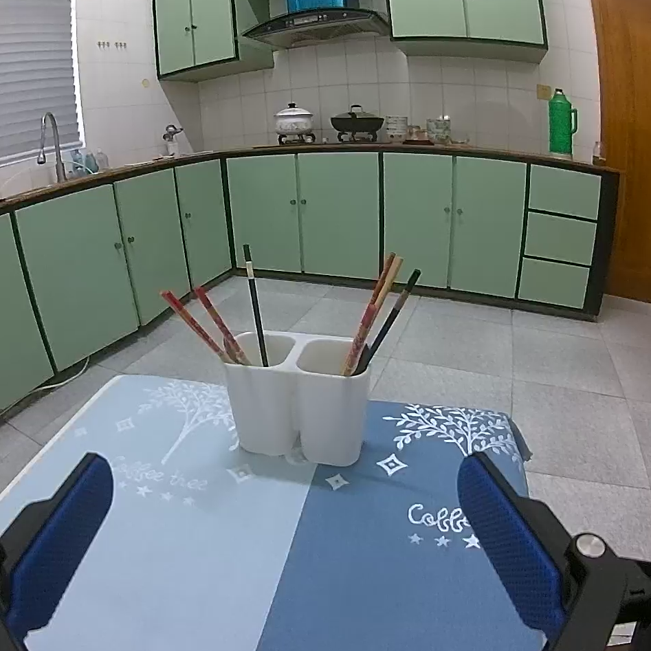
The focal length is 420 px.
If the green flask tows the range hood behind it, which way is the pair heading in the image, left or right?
right
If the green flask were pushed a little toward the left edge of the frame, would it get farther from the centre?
no
